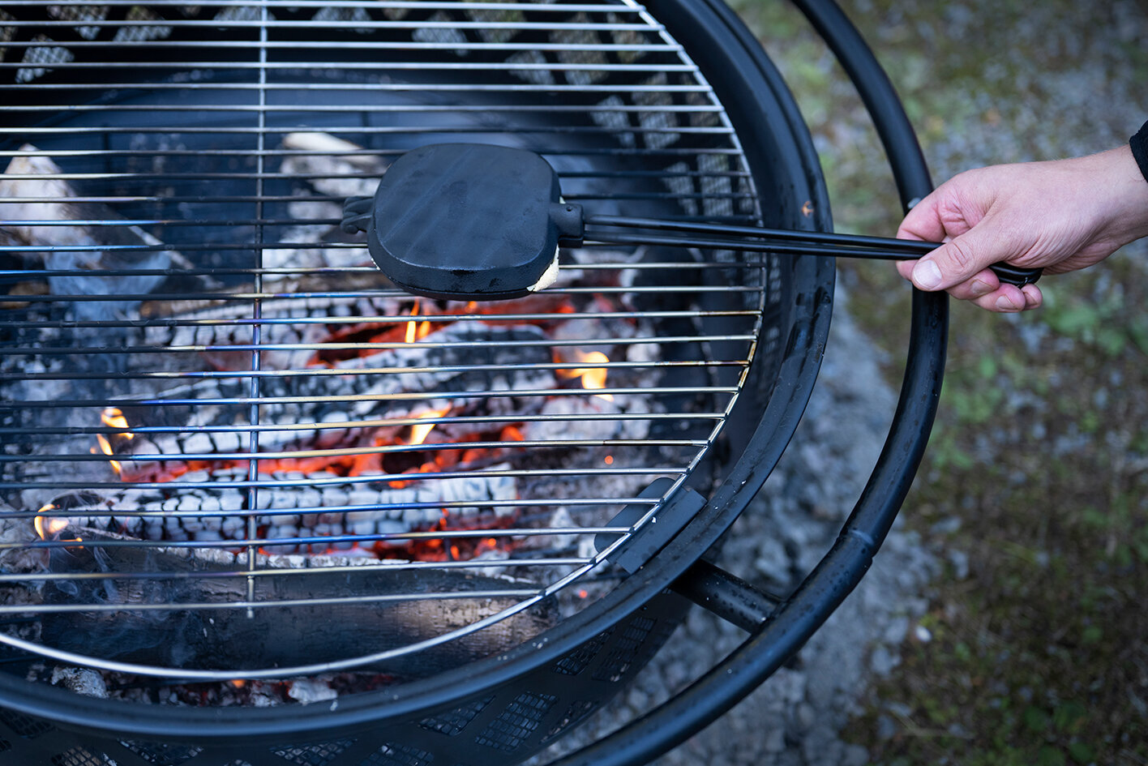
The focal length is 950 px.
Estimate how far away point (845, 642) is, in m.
1.282
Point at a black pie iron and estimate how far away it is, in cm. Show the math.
Position in the image: (532, 218)
Edges: (348, 212), (1037, 270)
Apparent size = sqrt((1037 - 348)^2 + (270 - 212)^2) = 691 px
Actual size ≈ 62.1 cm
Distance = focal length * actual size / apparent size = 950 * 62.1 / 691 = 85.4 cm
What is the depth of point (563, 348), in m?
1.163
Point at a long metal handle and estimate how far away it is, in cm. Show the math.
Position in the image: (780, 242)
Edges: (587, 222), (1042, 270)
Apparent size = sqrt((1042 - 587)^2 + (270 - 222)^2) = 458 px
Actual size ≈ 41.6 cm
Distance = focal length * actual size / apparent size = 950 * 41.6 / 458 = 86.3 cm
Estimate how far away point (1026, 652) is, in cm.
128.4
